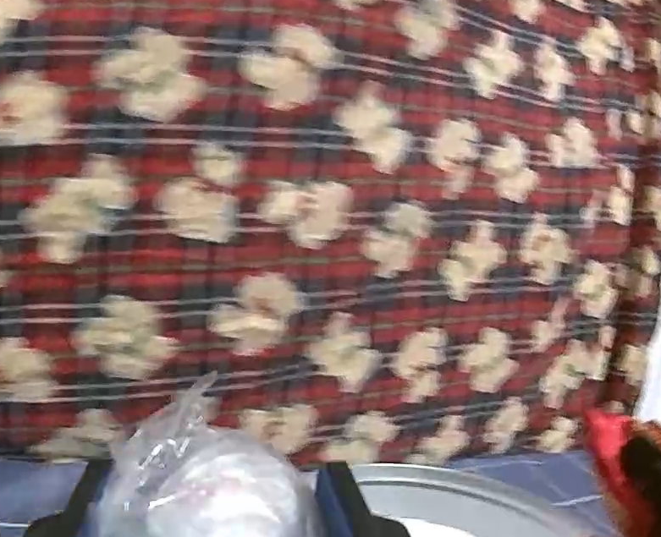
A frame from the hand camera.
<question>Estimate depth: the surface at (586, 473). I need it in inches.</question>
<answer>around 22.8 inches</answer>
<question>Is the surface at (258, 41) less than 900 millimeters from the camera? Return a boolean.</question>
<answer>true</answer>
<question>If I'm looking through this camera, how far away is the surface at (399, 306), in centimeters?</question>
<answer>around 50.4 centimeters</answer>
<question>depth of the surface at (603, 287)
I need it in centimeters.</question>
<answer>around 63.2 centimeters</answer>
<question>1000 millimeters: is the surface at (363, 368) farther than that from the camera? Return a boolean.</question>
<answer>false</answer>
